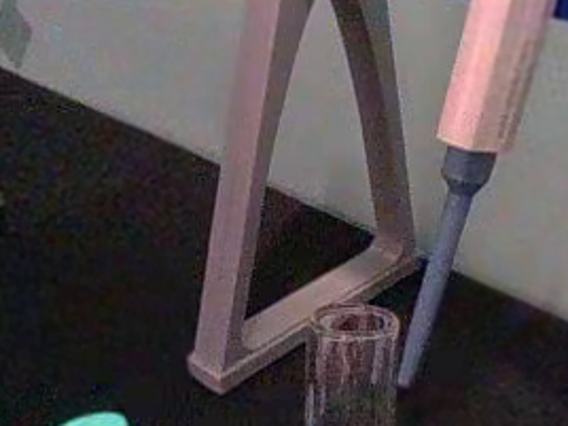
1. Looking at this photo, what's the depth of the surface at (261,24)? Answer in inches.
14.2
2. What is the distance between the camera and the surface at (208,162)? Answer in inches.
25.7
3. Distance from camera: which is greater, the surface at (79,136) or the surface at (437,85)?
surface at (79,136)
4. Give me the range from the camera to the surface at (257,56). Answer in inches.
14.3
